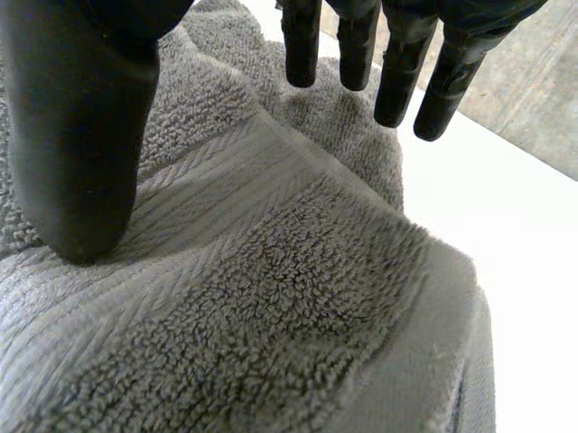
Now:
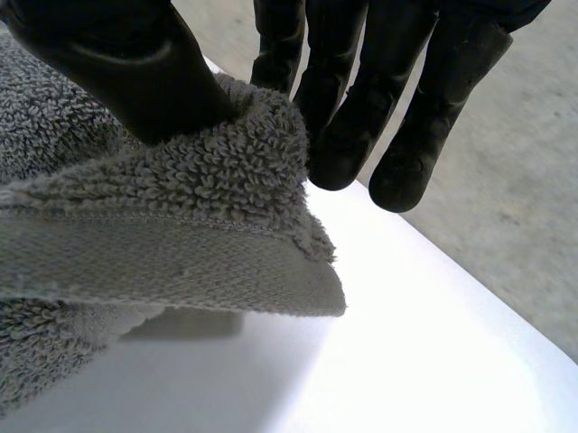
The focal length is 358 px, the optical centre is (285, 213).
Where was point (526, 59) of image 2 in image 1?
out of view
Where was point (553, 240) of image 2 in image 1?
out of view
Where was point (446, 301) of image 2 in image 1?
out of view
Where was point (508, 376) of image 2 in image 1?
out of view
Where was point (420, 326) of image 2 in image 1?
out of view
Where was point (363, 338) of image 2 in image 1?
out of view
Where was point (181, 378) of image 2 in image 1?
out of view
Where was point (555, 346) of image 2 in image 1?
out of view
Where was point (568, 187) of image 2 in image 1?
out of view
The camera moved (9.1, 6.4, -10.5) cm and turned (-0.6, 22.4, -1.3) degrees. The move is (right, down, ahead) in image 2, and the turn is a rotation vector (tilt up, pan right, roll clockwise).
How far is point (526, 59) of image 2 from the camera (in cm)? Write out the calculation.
Same point in image 1: out of view, so can't triangulate
Depth ≈ 50.9 cm
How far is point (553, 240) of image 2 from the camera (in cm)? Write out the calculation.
Same point in image 1: out of view, so can't triangulate
Depth ≈ 53.1 cm
